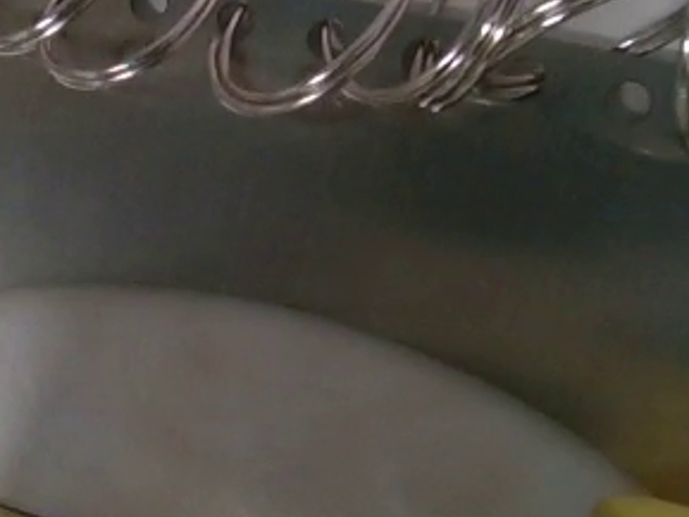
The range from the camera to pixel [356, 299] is 10 cm.
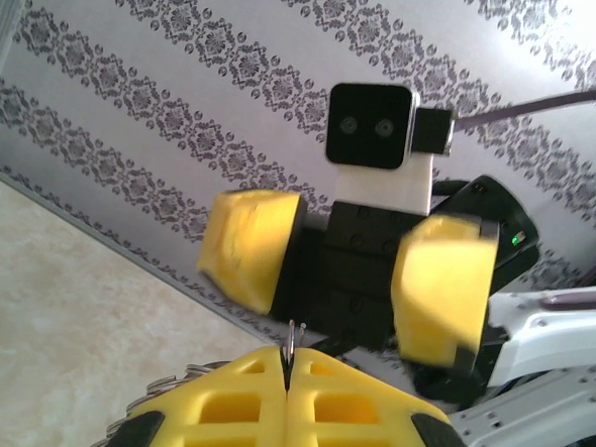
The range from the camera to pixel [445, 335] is 12 cm.
